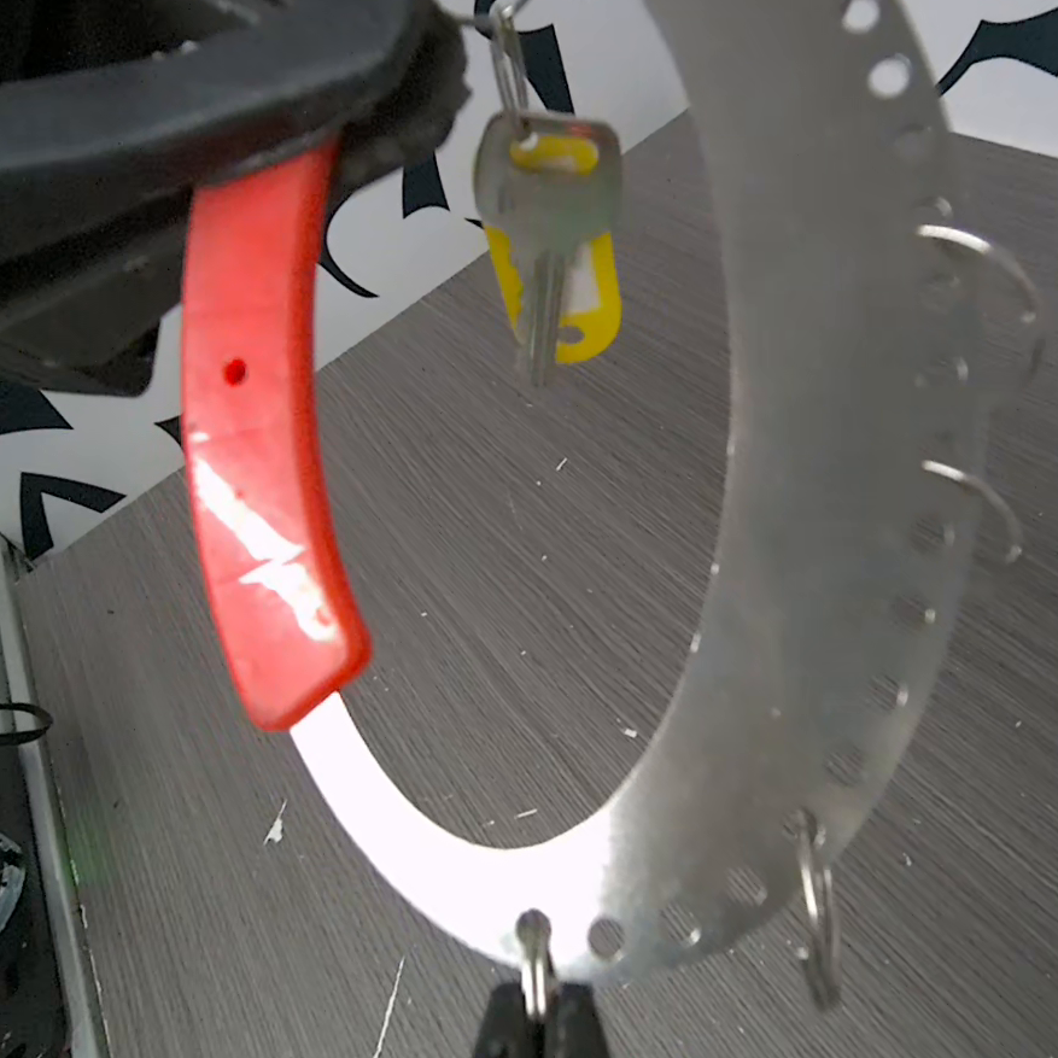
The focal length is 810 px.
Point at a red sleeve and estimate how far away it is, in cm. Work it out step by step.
Pixel: (261, 480)
Edge pixels: (251, 174), (290, 727)
Apparent size = √((290 - 251)² + (727 - 174)²) = 554 px
Actual size ≈ 6.4 cm
Depth = focal length × actual size / apparent size = 810 × 6.4 / 554 = 9.4 cm
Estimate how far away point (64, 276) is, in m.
0.117
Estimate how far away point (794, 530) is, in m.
0.090
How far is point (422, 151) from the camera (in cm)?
10.9
